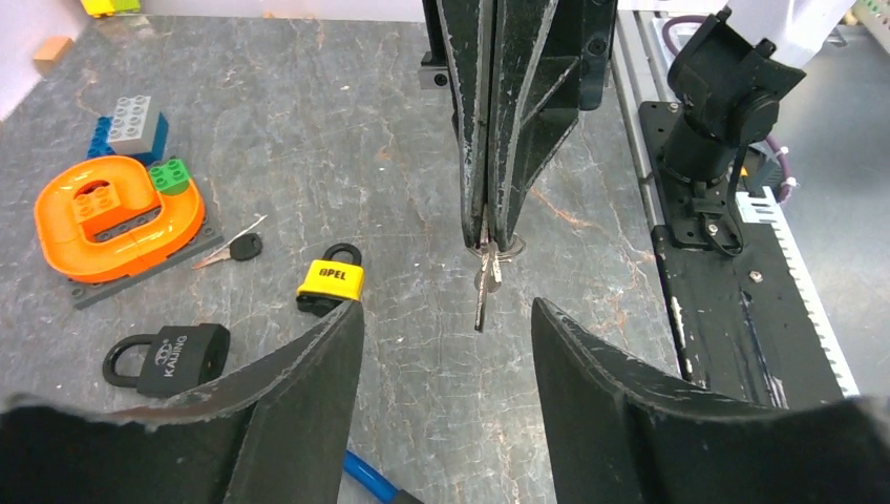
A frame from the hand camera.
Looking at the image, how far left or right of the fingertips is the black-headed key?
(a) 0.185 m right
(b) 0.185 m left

b

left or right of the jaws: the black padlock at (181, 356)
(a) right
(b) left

b

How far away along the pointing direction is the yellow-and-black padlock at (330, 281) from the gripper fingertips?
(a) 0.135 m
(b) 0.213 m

a

